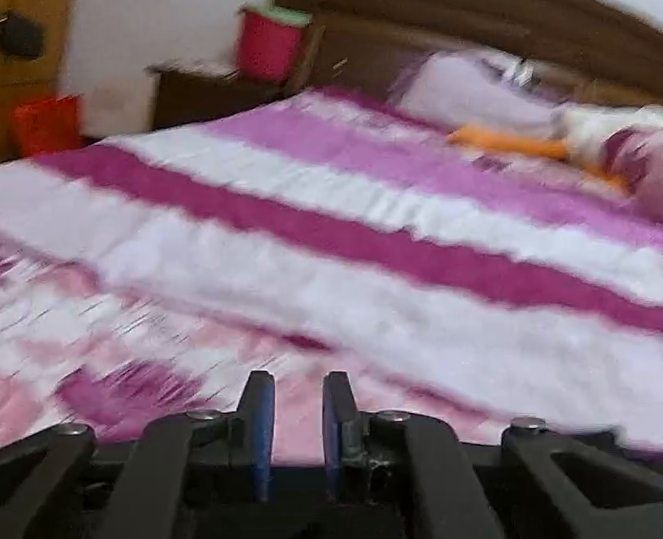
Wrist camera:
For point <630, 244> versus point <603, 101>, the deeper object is point <603, 101>.
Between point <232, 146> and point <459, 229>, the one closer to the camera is point <459, 229>.
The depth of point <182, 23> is 2.3 metres.
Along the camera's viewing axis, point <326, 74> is 2.1 metres out.
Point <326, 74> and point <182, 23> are 0.7 metres apart.
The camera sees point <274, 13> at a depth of 2.0 metres.
